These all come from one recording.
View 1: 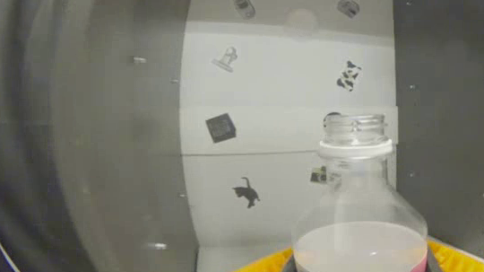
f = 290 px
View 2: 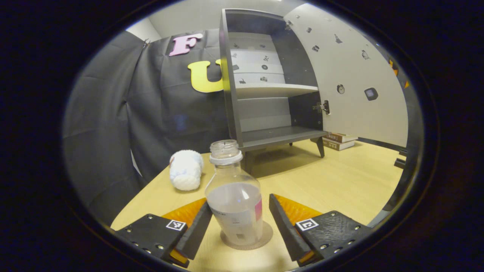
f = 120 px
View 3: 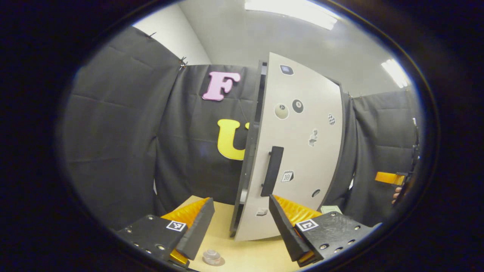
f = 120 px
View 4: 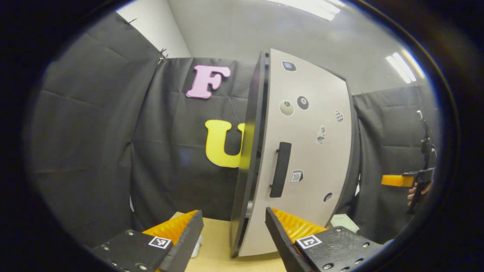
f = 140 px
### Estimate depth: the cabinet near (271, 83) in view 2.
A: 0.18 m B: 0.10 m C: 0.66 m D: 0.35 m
D

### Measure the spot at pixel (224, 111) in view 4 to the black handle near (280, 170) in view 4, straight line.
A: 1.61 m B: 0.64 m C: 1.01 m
B

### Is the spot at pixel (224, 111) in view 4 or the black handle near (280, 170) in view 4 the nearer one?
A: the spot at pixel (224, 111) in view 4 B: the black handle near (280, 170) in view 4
B

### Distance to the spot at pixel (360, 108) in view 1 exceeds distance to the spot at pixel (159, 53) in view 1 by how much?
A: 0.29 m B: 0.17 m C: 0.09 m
B

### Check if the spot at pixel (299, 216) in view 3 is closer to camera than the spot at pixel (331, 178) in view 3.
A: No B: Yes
B

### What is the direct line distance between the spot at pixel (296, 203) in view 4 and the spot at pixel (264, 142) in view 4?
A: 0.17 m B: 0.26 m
B

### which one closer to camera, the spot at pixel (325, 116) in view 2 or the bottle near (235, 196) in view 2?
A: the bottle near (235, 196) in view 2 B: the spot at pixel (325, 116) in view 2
A

